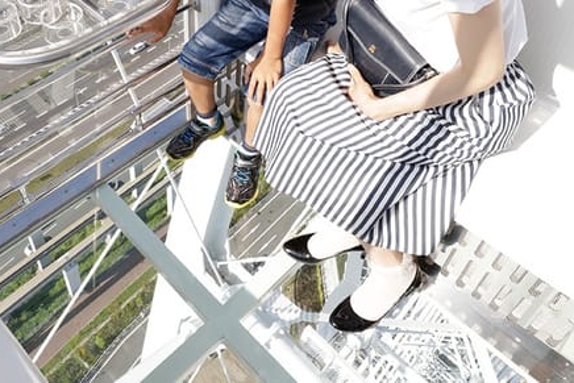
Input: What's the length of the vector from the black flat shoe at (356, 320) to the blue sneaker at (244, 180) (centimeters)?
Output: 40 cm or so.
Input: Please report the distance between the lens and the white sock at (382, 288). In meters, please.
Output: Estimated at 1.70 m.
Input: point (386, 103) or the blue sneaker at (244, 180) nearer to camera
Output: Point (386, 103) is closer to the camera.
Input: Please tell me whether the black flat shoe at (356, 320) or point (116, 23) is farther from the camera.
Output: the black flat shoe at (356, 320)
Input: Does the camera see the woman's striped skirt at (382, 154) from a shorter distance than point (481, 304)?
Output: Yes
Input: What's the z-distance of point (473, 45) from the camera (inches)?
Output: It's about 50 in away.
